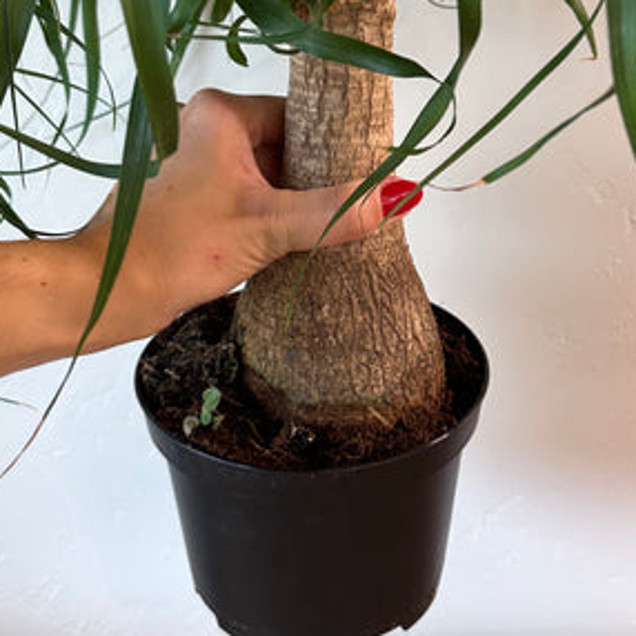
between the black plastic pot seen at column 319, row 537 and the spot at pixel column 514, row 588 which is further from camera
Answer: spot at pixel column 514, row 588
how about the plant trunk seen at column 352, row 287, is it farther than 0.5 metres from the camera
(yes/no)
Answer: yes
